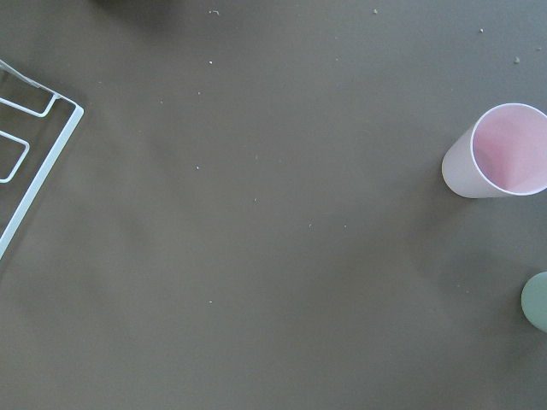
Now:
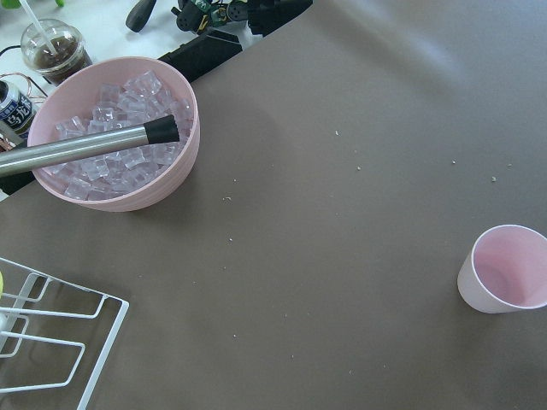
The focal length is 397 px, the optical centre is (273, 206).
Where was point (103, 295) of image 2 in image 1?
[55, 94]
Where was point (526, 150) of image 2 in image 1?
out of view
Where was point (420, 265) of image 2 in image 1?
[410, 135]
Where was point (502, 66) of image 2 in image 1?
out of view
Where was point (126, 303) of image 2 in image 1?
[81, 109]
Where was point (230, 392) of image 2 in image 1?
[184, 221]
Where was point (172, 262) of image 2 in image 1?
[139, 74]
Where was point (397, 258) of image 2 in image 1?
[388, 122]
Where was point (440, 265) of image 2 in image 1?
[431, 139]
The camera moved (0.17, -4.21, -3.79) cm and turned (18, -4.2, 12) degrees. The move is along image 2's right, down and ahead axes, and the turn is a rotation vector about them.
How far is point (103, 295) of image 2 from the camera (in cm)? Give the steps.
Same point in image 1: (55, 94)
Lens distortion: small
With the camera's turn undone = (55, 94) rotated by (-18, 4.2, -12) degrees = (91, 264)
Disparity in y = 264 - 295 = -31 px
Pixels from centre = 264 - 206 = 58 px
Depth = (focal length × move down - pixels from centre × move ahead) / disparity = (397 × (-4.21) - 58 × (-3.79)) / (-31) = (-1671.37 - (-219.82)) / (-31) = -1451.55 / (-31) = 46.8 cm
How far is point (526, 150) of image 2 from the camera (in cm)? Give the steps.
Same point in image 1: out of view, so can't triangulate
Estimated depth ≈ 48.0 cm
